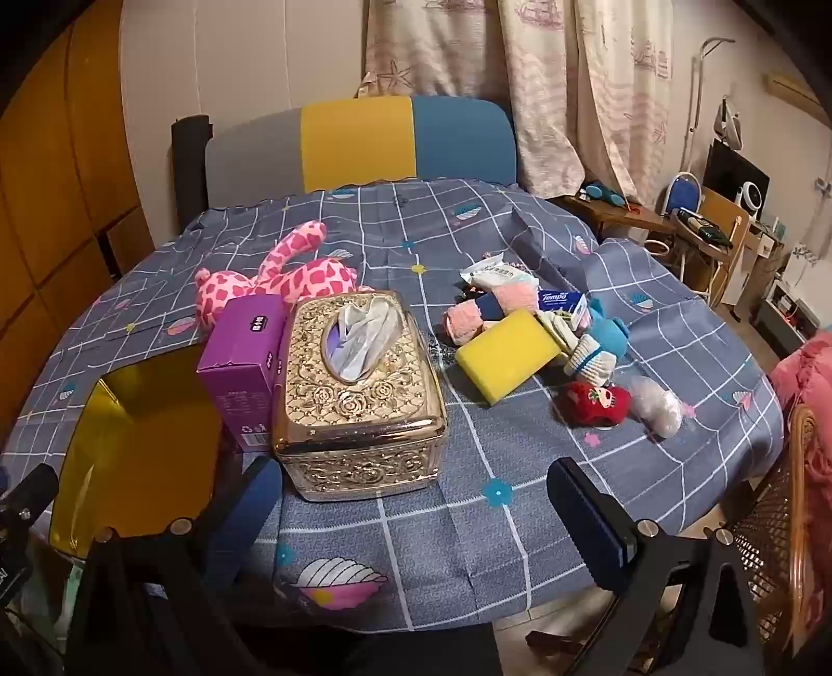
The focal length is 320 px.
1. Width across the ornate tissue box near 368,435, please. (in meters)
roughly 0.115 meters
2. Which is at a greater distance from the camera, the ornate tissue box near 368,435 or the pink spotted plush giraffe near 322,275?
The pink spotted plush giraffe is the more distant one.
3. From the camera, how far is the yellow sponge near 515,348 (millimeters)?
324 millimeters.
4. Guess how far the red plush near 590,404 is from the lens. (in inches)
Somewhere near 11.2 inches.
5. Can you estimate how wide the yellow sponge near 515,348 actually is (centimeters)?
Around 6.6 centimeters across.
